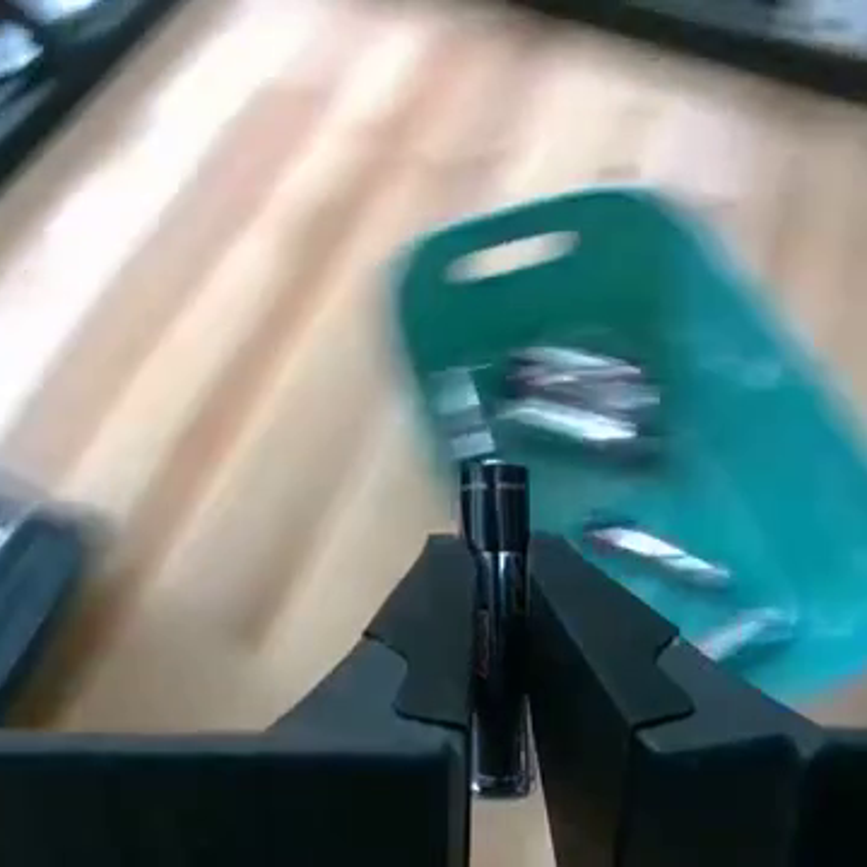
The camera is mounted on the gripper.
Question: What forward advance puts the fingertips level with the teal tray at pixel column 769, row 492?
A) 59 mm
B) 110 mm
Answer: B)

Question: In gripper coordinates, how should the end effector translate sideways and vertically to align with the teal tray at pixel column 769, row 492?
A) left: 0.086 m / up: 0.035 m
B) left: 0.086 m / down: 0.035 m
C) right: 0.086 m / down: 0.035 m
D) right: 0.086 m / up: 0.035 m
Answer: C)

